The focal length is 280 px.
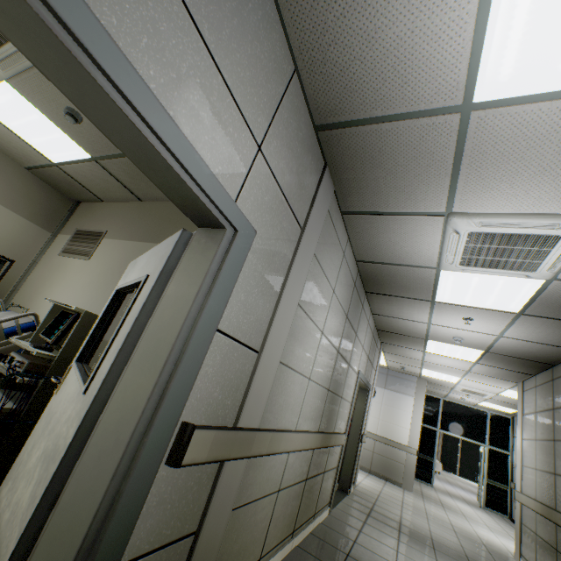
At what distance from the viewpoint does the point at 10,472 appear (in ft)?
6.50

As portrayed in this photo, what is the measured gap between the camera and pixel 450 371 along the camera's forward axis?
7.41m

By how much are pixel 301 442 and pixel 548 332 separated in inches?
148

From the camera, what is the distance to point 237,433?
5.48 feet

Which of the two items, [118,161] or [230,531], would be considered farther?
[118,161]

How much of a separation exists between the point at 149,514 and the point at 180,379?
59cm

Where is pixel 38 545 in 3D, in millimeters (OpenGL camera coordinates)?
(-883, -966, -1021)

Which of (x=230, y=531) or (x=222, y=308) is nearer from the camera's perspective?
(x=222, y=308)

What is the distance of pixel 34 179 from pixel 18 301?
2041 mm

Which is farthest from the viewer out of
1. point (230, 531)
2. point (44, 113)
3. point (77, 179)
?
point (77, 179)

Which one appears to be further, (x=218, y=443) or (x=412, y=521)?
(x=412, y=521)

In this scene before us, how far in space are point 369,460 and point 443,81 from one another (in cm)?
1026

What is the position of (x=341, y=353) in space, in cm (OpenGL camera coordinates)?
(82, -99, -379)

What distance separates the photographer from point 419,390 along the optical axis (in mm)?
9297

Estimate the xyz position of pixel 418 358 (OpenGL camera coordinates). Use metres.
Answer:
(3.61, -2.05, -7.34)

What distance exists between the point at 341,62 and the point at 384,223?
62.4 inches

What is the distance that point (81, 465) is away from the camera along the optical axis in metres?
1.11

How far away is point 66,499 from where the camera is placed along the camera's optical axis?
1064 millimetres

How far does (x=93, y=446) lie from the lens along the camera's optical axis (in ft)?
3.70

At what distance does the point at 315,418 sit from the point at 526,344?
12.4ft

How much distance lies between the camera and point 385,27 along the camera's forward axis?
1.48 m

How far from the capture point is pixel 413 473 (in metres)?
8.40

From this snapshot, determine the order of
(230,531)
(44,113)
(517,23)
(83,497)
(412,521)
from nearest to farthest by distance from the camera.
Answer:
(83,497), (517,23), (230,531), (44,113), (412,521)
